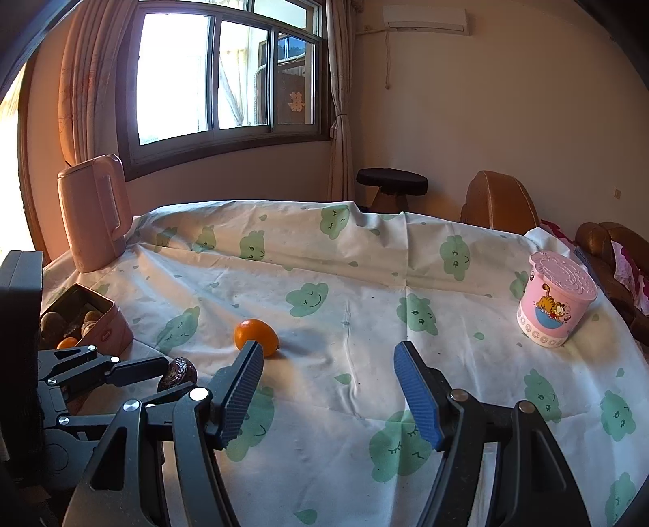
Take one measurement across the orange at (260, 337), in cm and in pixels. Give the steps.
True size ~ 4.1 cm
Opposite edges: (234, 330), (279, 343)
Apparent size = sqrt((279 - 234)**2 + (343 - 330)**2) = 47 px
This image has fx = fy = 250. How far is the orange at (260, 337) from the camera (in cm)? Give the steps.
Distance from the camera = focal length * true size / apparent size = 250 * 4.1 / 47 = 21.8 cm
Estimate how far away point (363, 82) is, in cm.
187.1
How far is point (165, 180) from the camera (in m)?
1.00
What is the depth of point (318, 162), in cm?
204.5
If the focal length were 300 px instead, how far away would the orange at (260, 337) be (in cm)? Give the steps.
Distance from the camera = focal length * true size / apparent size = 300 * 4.1 / 47 = 26.2 cm
